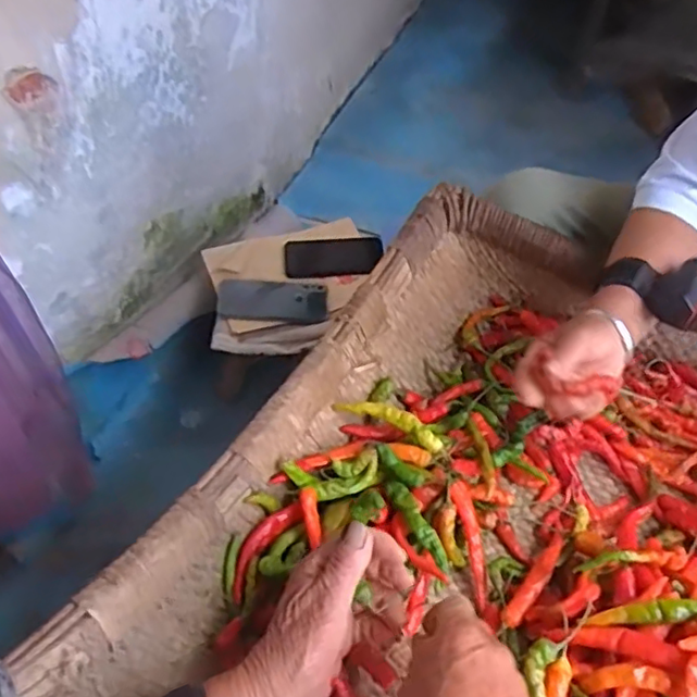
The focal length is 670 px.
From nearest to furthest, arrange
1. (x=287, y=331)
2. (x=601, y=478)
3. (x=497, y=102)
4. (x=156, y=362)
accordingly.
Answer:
(x=601, y=478) < (x=287, y=331) < (x=156, y=362) < (x=497, y=102)

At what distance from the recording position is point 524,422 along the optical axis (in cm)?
64.0

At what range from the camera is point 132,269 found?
1.034m

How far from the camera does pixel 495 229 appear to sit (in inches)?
28.87

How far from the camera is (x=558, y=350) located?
0.552 m

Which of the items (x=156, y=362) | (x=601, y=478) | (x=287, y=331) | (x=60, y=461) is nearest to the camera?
(x=601, y=478)

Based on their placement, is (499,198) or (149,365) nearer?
(499,198)

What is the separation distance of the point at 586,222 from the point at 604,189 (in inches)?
1.60

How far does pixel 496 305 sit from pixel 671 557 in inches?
13.72

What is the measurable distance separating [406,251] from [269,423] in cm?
25.3

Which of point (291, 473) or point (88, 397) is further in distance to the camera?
point (88, 397)

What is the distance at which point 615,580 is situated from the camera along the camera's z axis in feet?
1.623

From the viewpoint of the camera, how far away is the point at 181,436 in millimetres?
1056

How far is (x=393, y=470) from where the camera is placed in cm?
55.6

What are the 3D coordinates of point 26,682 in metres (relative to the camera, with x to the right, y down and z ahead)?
(-0.188, 0.195, 0.390)

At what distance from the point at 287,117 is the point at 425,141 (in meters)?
0.498

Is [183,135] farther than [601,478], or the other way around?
[183,135]

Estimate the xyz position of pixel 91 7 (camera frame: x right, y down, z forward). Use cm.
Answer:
(-29.4, -39.2, 79.8)

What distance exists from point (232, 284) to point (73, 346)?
255mm

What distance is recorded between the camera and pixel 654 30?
67.44 inches

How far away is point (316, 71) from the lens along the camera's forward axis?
61.46 inches

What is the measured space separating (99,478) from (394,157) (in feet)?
3.472

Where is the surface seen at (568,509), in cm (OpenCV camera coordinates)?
(19.8, 14.5, 59.1)
